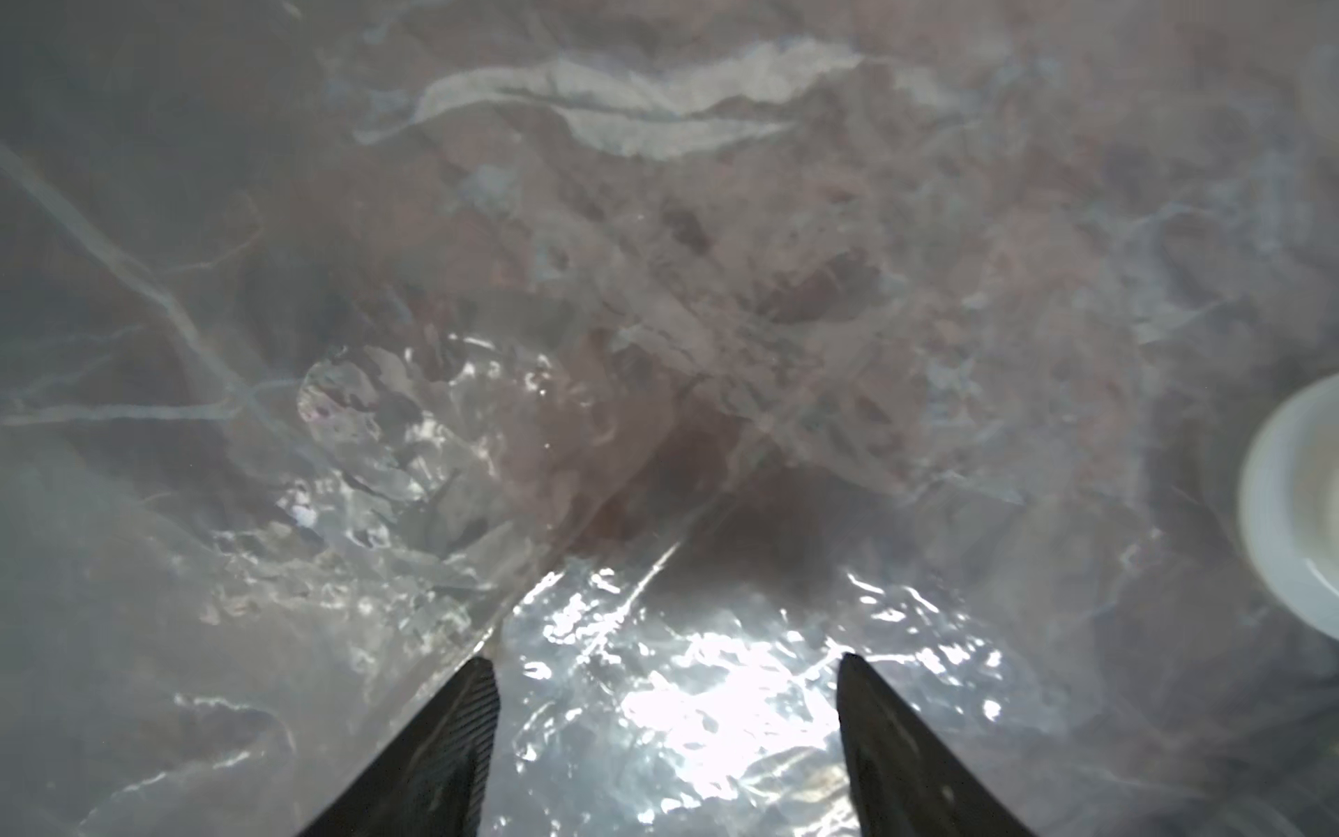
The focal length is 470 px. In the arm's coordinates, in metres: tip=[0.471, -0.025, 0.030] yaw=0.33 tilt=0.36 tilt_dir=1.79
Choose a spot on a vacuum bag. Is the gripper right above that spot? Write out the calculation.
Vacuum bag: at (723, 695)
Going straight down, the gripper lands at: (665, 643)
Error right in the image ≈ 0.013 m
Error up in the image ≈ -0.012 m
Image right, in the arm's axes = (cos(yaw), sin(yaw)) = (cos(0.33), sin(0.33)) = (0.946, 0.324)
Image up, in the arm's axes = (-sin(yaw), cos(yaw)) = (-0.324, 0.946)
Move = error right · image right + error up · image up = 0.013 · (0.946, 0.324) + (-0.012) · (-0.324, 0.946) = (0.016, -0.007) m
Goal = tip + move = (0.471, -0.025) + (0.016, -0.007) = (0.487, -0.032) m
Distance to move = √(0.016² + (-0.007)²) = 0.017 m
Lined up (within 0.02 m)? 0.017 < 0.02, so yes
